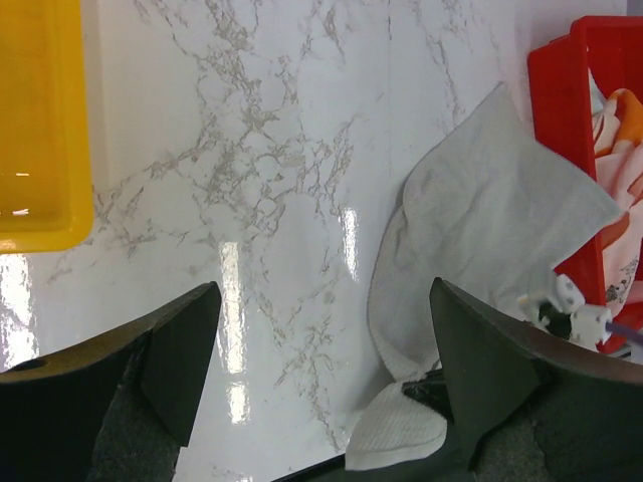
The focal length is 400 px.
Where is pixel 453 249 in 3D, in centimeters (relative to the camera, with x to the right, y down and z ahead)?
(15.0, 0.8, 46.8)

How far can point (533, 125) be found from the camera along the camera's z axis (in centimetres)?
54.2

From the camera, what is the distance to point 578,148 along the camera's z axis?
1.612ft

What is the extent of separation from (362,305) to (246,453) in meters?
0.176

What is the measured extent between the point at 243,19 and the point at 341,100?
11.1 centimetres

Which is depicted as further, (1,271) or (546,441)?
(1,271)

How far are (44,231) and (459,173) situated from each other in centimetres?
41.4

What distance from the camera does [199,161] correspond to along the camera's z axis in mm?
318

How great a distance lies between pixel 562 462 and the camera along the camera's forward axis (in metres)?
0.068

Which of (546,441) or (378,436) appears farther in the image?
(378,436)

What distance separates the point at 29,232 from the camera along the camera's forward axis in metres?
0.214

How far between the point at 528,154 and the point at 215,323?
504mm

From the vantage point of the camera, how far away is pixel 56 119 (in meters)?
0.263

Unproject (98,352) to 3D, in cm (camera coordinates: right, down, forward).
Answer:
(-4.8, 2.3, 8.1)

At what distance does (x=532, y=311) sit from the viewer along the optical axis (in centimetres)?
27.2

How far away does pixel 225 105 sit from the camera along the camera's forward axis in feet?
1.068

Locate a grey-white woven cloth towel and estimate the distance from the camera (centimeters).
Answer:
[492, 201], 49.3 centimeters
